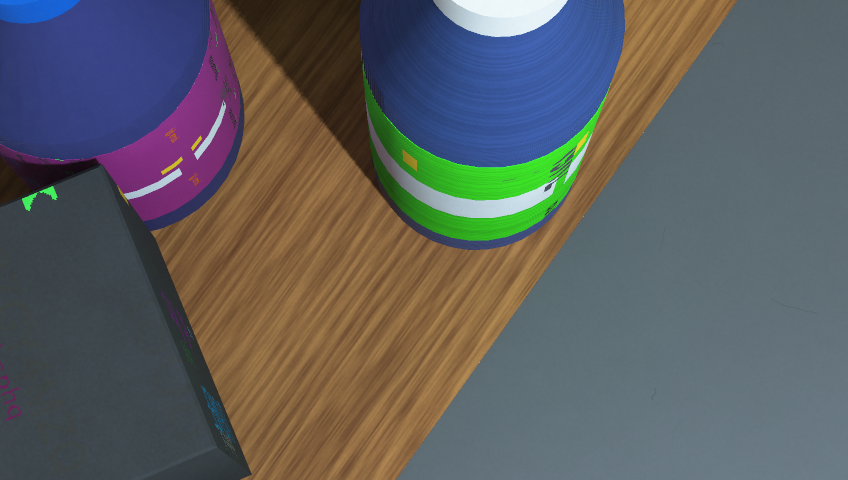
Q1. is the spot at column 195, row 414 behind the spot at column 804, row 73 depth-wise
A1. no

Q2. Check which of the spot at column 357, row 40 and the spot at column 480, row 123 is farther from the camera.
A2. the spot at column 357, row 40

Q3. Give me the depth of the spot at column 747, row 262. I need it in mm.
A3. 554 millimeters

Q4. Estimate how far from the lens the spot at column 224, row 407 is. I need it in mm.
A4. 545 millimeters

Q5. Distance of the spot at column 233, row 89 from camera < 1000 millimeters?
A5. yes

